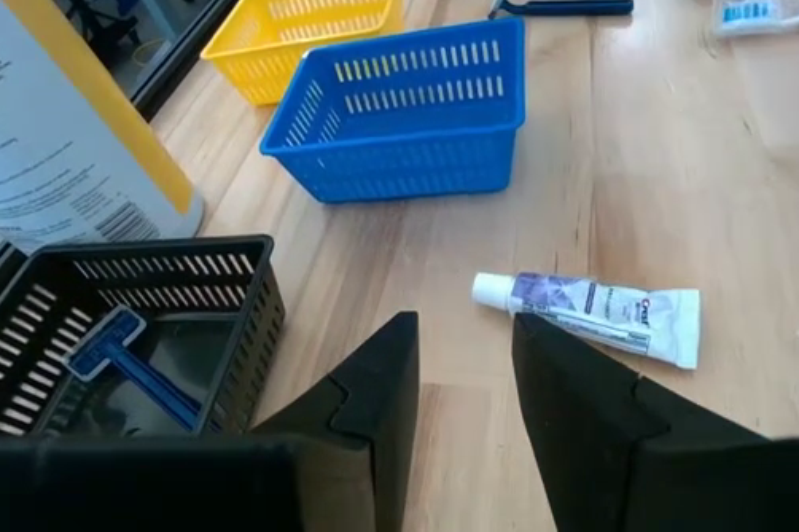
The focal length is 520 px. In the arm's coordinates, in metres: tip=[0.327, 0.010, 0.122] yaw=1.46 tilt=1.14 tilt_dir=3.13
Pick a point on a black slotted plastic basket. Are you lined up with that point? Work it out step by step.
Black slotted plastic basket: pixel (5, 391)
Spot straight below the gripper: (516, 526)
Error right in the image ≈ -0.251 m
Error up in the image ≈ 0.070 m
Image right, in the arm's axes = (cos(yaw), sin(yaw)) = (cos(1.46), sin(1.46)) = (0.111, 0.994)
Image up, in the arm's axes = (-sin(yaw), cos(yaw)) = (-0.994, 0.111)
Move = error right · image right + error up · image up = -0.251 · (0.111, 0.994) + 0.070 · (-0.994, 0.111) = (-0.097, -0.242) m
Goal = tip + move = (0.327, 0.010) + (-0.097, -0.242) = (0.230, -0.232) m
Length of the move = √((-0.097)² + (-0.242)²) = 0.261 m
Lined up (within 0.02 m)? 0.261 ≥ 0.02, so no
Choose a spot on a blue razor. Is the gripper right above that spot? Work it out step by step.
Blue razor: pixel (101, 349)
Spot straight below the gripper: (516, 526)
Error right in the image ≈ -0.215 m
Error up in the image ≈ 0.097 m
Image right, in the arm's axes = (cos(yaw), sin(yaw)) = (cos(1.46), sin(1.46)) = (0.111, 0.994)
Image up, in the arm's axes = (-sin(yaw), cos(yaw)) = (-0.994, 0.111)
Move = error right · image right + error up · image up = -0.215 · (0.111, 0.994) + 0.097 · (-0.994, 0.111) = (-0.120, -0.203) m
Goal = tip + move = (0.327, 0.010) + (-0.120, -0.203) = (0.207, -0.193) m
Length of the move = √((-0.120)² + (-0.203)²) = 0.236 m
Lined up (within 0.02 m)? 0.236 ≥ 0.02, so no
